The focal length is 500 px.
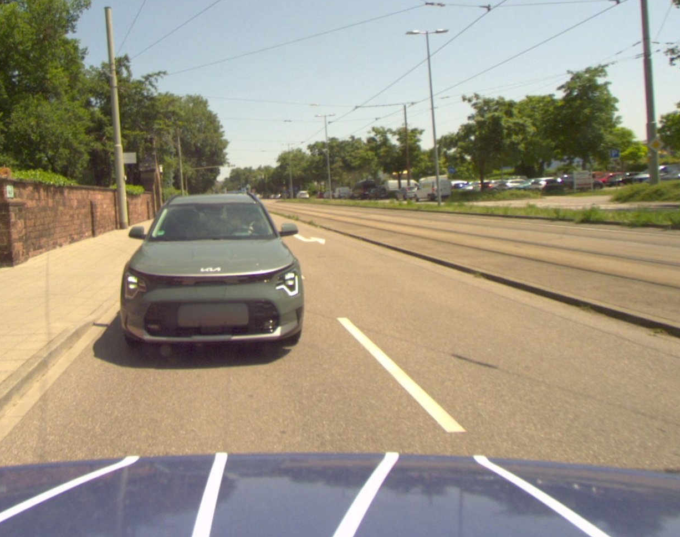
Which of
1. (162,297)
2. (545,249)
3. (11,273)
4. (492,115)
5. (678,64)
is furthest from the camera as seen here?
(492,115)

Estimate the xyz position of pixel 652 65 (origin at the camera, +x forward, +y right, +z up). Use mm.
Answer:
(28653, 15031, 10441)

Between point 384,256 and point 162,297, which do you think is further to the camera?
point 384,256

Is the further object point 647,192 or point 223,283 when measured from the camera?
point 647,192

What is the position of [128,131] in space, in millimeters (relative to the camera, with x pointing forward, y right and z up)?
(32968, -15260, 9706)

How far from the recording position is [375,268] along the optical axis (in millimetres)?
11399

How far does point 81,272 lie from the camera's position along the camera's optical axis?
411 inches

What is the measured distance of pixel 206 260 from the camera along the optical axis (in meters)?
4.96

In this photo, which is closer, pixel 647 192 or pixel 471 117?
pixel 647 192

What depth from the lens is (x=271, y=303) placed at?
15.2 feet

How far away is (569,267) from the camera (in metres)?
10.6

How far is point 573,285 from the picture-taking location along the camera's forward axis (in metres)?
8.94

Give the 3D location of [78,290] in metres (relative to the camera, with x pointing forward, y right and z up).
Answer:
(8.40, -4.73, -0.45)

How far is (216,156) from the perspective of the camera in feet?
238

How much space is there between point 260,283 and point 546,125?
48.3 metres

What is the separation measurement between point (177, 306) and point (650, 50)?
31561mm

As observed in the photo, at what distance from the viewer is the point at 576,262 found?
11.2 meters

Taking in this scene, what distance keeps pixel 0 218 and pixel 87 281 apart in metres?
3.00

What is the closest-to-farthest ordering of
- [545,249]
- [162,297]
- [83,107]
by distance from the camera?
[162,297]
[545,249]
[83,107]

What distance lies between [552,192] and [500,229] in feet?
92.7

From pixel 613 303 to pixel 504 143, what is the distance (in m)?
39.4

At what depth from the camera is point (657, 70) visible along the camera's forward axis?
2889 centimetres

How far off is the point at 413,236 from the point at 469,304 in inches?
380
